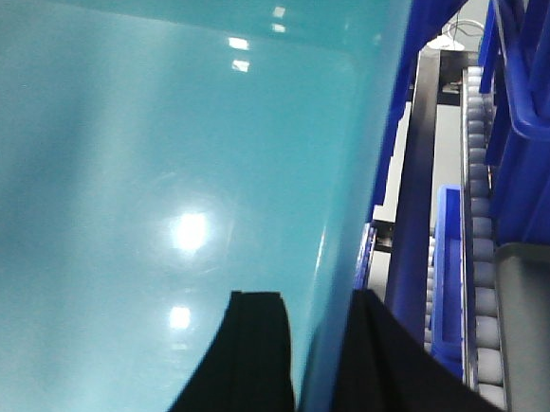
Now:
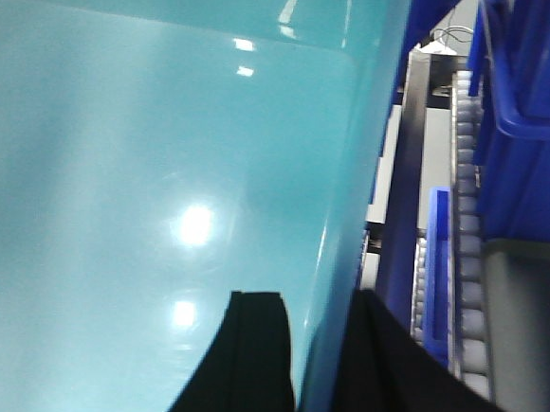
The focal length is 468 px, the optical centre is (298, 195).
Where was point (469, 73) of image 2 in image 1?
[480, 69]
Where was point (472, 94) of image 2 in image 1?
[483, 91]
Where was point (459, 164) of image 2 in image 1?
[470, 164]
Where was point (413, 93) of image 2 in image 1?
[424, 90]
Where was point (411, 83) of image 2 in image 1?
[420, 80]
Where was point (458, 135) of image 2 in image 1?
[469, 134]
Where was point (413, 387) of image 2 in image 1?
on the gripper
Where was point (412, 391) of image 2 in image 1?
on the gripper
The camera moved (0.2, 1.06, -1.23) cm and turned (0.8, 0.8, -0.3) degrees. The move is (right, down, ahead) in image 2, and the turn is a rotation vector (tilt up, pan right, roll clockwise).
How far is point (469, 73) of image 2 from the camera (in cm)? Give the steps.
In image 1: (480, 69)
Lens distortion: small
Without the rotation = (480, 69) rotated by (-0.8, -0.8, 0.3) degrees = (473, 78)
Disparity in y = 78 - 73 = 5 px, too small to triangulate
Estimated depth ≈ 81.8 cm
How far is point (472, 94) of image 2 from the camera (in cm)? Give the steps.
In image 1: (483, 91)
Lens distortion: small
Without the rotation = (483, 91) rotated by (-0.8, -0.8, 0.3) degrees = (475, 99)
Disparity in y = 99 - 94 = 5 px, too small to triangulate
Estimated depth ≈ 79.6 cm
